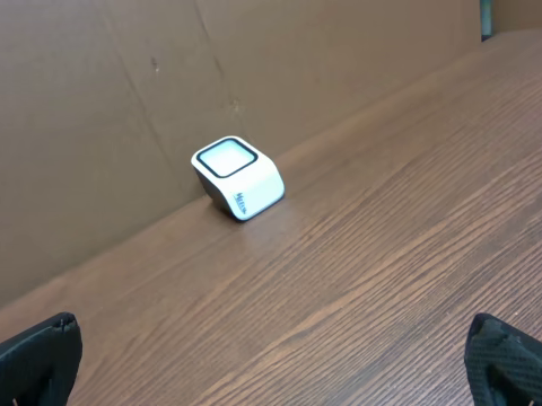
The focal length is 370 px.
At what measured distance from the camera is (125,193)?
60.2cm

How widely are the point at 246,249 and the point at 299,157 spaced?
0.260m

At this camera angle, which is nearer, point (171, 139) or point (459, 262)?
point (459, 262)

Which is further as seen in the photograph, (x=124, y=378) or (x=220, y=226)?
(x=220, y=226)

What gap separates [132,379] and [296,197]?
1.021 ft

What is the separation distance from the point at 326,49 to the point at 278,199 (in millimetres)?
346

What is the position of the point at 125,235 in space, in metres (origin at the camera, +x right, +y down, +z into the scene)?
(-0.247, 0.055, 0.620)

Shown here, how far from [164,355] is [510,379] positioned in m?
0.335

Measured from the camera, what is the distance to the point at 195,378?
12.39 inches

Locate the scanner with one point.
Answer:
(237, 178)

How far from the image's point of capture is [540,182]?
0.386 m

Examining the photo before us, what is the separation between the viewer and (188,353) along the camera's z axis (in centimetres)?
34.2

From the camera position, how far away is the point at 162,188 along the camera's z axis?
0.627m

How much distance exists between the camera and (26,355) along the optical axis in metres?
0.075

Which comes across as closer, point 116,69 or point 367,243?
point 367,243

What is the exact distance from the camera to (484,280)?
0.303 metres

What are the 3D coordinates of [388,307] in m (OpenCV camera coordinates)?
(0.101, 0.089, 0.313)

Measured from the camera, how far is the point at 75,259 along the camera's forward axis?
0.591 m
